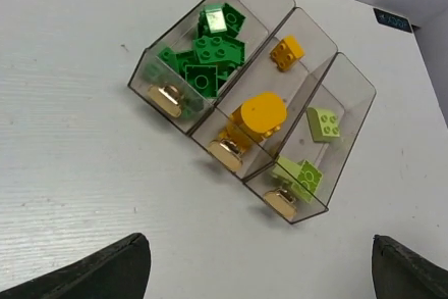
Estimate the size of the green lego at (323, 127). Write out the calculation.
Real span ≈ 4.4 cm
Edge pixels: (320, 108), (326, 140)
Span in pixels = √((326 − 320)² + (140 − 108)²) = 33 px
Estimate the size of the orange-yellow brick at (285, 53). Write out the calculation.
Real span ≈ 3.9 cm
Edge pixels: (276, 64), (297, 42)
Span in pixels = √((297 − 276)² + (64 − 42)²) = 30 px
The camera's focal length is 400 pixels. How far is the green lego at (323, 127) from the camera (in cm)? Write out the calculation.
Distance = focal length × real span ÷ span in pixels = 400 × 4.4 ÷ 33 = 53.3 cm
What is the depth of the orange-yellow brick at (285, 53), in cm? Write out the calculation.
Distance = focal length × real span ÷ span in pixels = 400 × 3.9 ÷ 30 = 52.0 cm
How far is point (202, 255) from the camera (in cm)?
40.0
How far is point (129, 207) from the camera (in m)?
0.373
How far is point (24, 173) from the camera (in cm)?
33.2
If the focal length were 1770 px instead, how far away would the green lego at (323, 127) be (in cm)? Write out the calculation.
Distance = focal length × real span ÷ span in pixels = 1770 × 4.4 ÷ 33 = 236.0 cm
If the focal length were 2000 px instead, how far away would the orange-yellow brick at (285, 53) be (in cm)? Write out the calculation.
Distance = focal length × real span ÷ span in pixels = 2000 × 3.9 ÷ 30 = 260.0 cm
